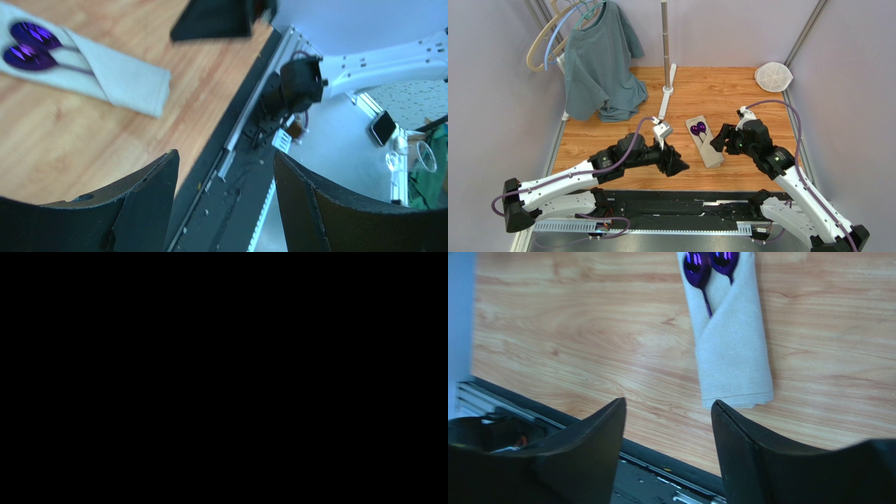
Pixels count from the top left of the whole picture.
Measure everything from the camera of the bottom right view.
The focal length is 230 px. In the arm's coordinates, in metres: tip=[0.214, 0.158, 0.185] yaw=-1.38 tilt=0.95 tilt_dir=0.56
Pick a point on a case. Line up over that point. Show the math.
Case: pixel (734, 357)
Spot straight below the gripper: (723, 389)
Offset right in the picture ≈ 0.015 m
Offset up in the picture ≈ 0.039 m
Picture right, in the arm's axes = (cos(yaw), sin(yaw)) = (cos(-1.38), sin(-1.38)) = (0.190, -0.982)
Picture up, in the arm's axes = (-sin(yaw), cos(yaw)) = (0.982, 0.190)
Move = offset right · picture right + offset up · picture up = 0.015 · (0.190, -0.982) + 0.039 · (0.982, 0.190) = (0.041, -0.007) m
Target = tip + move = (0.214, 0.158) + (0.041, -0.007) = (0.255, 0.151) m
Distance to move = √(0.041² + (-0.007)²) = 0.042 m
Lined up already (within 0.02 m)? 0.042 ≥ 0.02, so no
